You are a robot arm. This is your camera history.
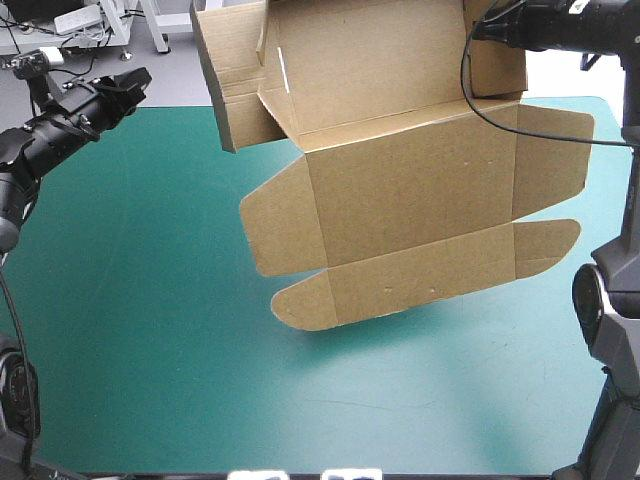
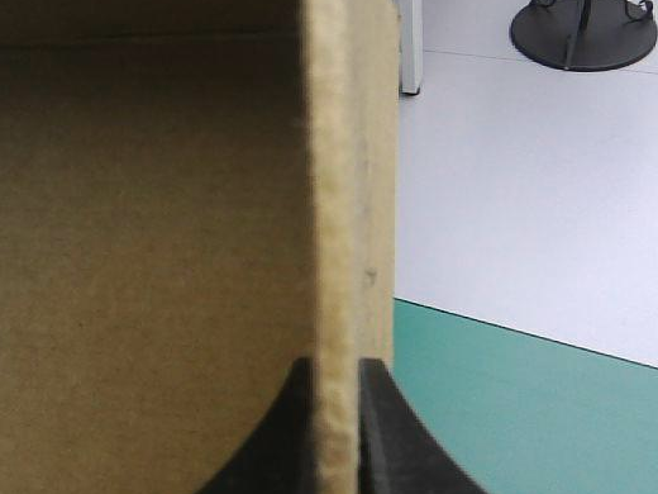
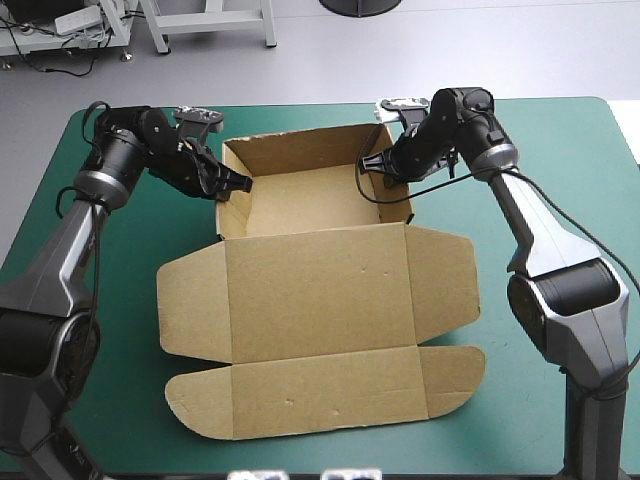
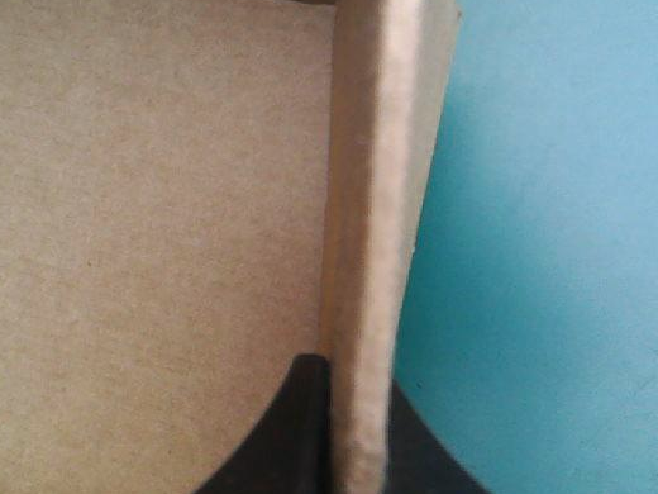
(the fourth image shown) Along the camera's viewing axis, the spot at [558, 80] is 212 millimeters out.
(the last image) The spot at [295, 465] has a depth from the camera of 81 millimeters.
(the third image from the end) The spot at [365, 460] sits 87 millimeters from the camera.
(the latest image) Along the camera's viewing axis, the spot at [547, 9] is 213 millimeters out.
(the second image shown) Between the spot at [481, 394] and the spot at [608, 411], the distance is 98 millimeters.
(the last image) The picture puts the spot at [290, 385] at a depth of 104 millimeters.
